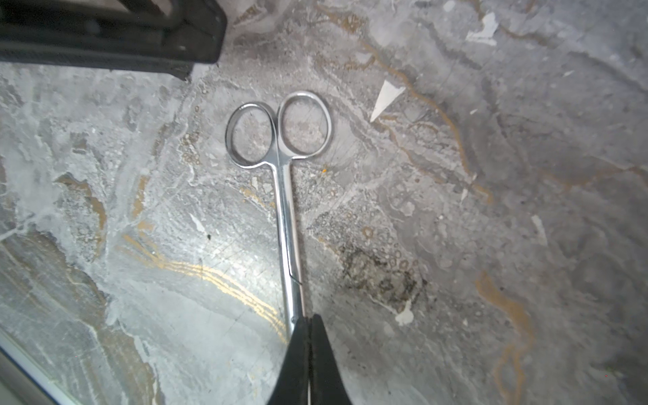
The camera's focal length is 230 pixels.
In camera coordinates, point (x=249, y=210) has a depth of 0.116 metres.
The distance from the camera to point (x=329, y=226) is 0.109 metres.
In this image, the depth of point (x=456, y=97) is roughly 0.100 metres.
Going straight from point (x=322, y=348) to point (x=456, y=97) covers 0.111 metres.
